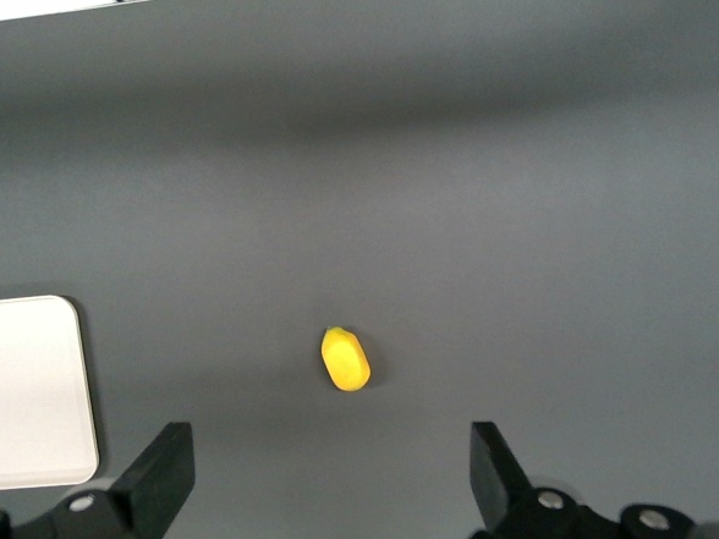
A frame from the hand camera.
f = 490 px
sensor-to-pixel (556, 297) distance	572 mm
point-to-point distance pixel (453, 78)–pixel (495, 339)	308 mm
pixel (607, 143) depth estimate	552 mm
